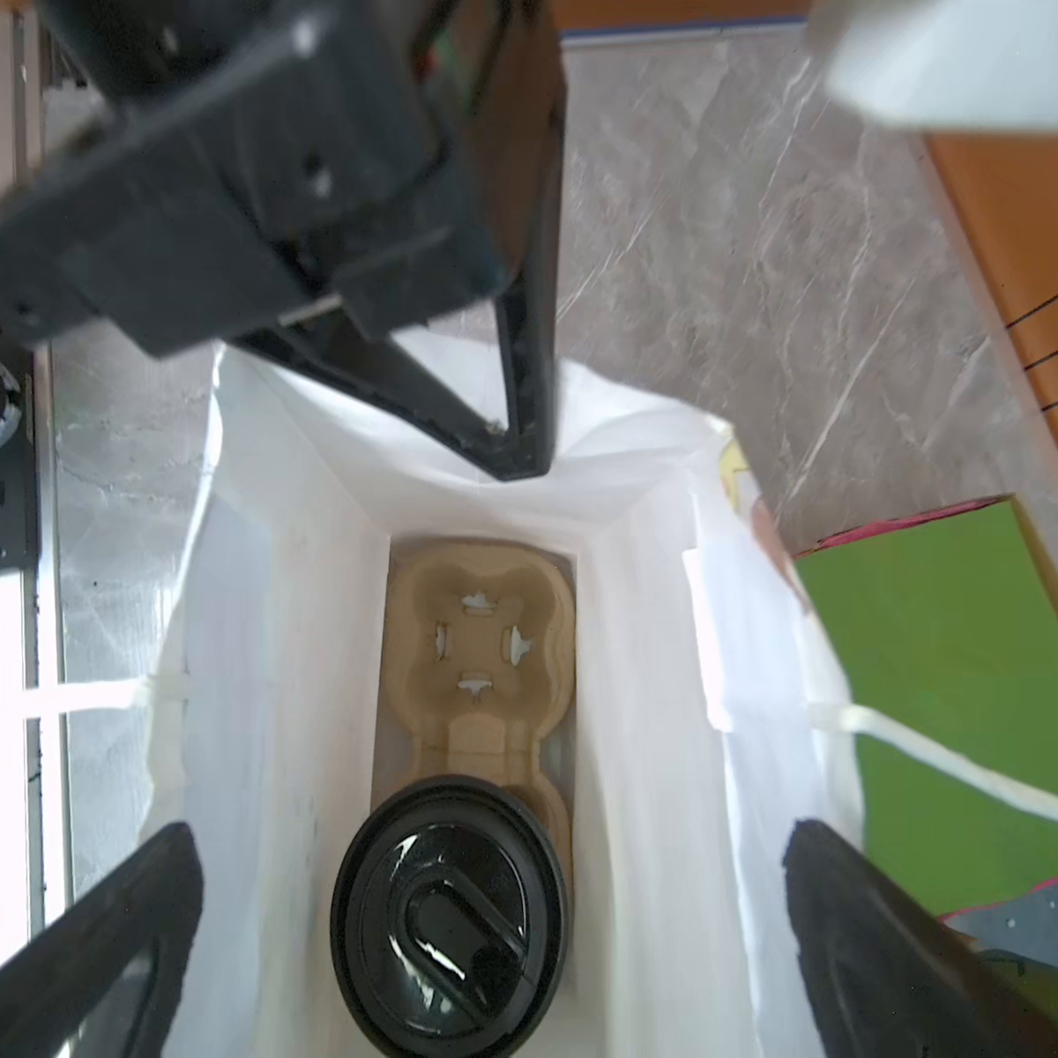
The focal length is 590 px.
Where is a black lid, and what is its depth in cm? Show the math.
Pixel: (450, 931)
Edges: (331, 916), (567, 916)
Size in pixels = 567 - 331 = 236 px
Actual size: about 8.9 cm
Depth = focal length * actual size / size in pixels = 590 * 8.9 / 236 = 22.2 cm
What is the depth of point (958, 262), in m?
0.506
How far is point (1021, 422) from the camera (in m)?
0.474
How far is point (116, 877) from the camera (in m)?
0.082
